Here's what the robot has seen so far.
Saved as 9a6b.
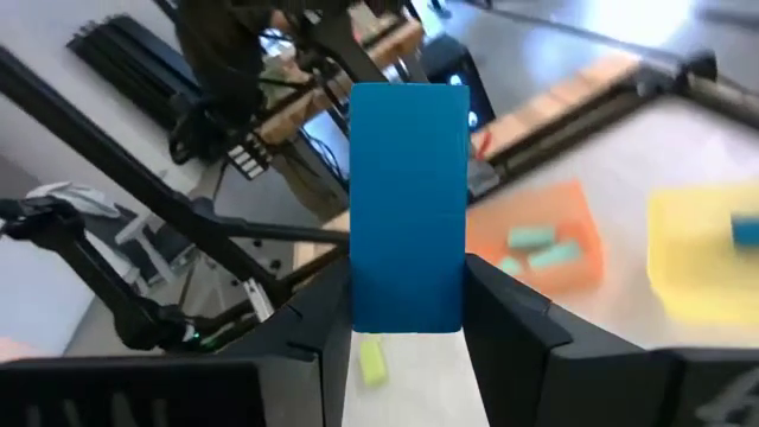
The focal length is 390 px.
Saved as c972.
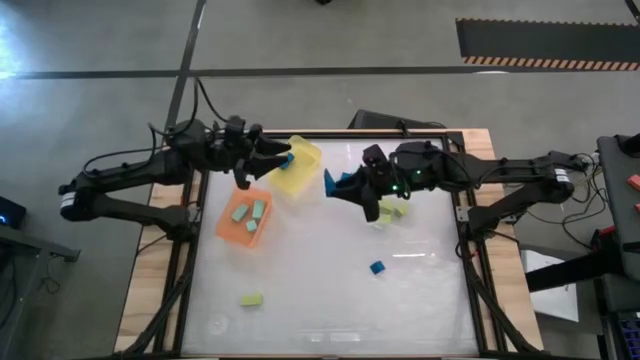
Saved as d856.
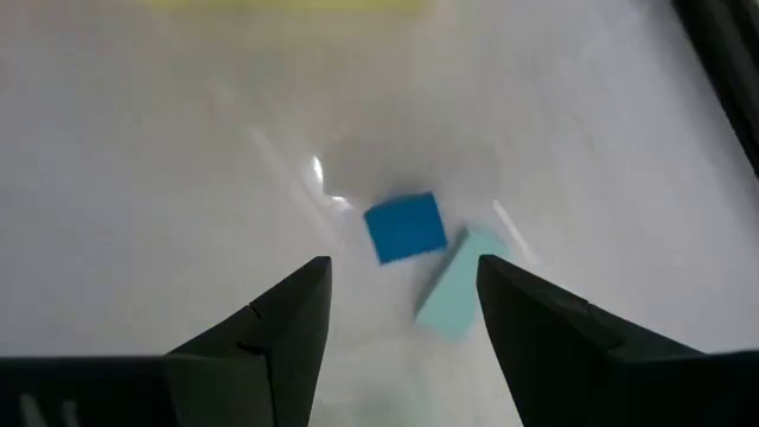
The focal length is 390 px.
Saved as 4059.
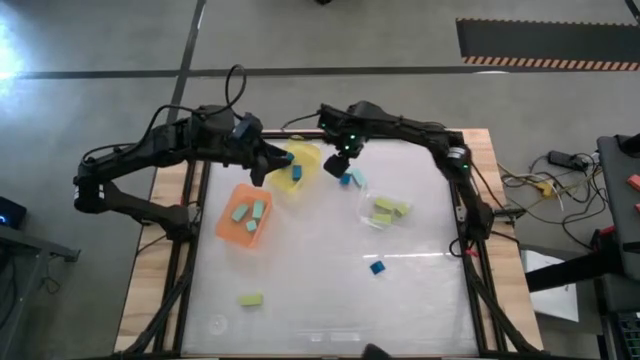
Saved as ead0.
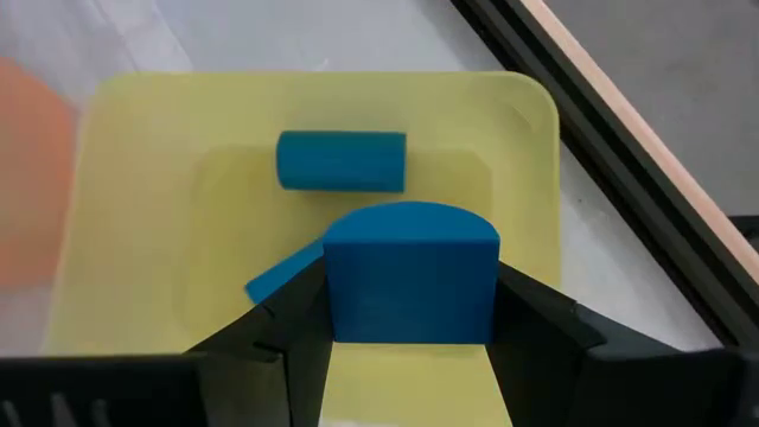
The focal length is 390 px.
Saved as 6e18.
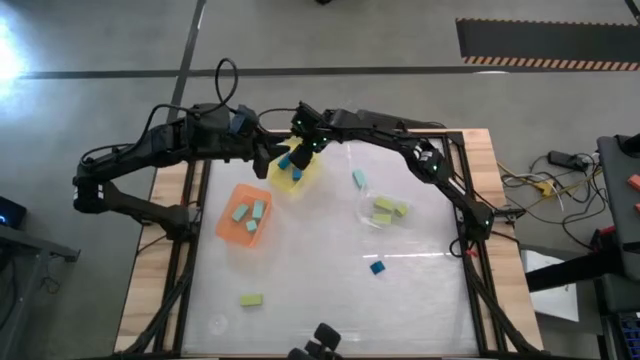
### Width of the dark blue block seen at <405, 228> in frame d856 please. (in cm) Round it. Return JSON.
{"value_cm": 4}

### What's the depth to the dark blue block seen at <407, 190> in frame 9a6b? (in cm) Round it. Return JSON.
{"value_cm": 10}

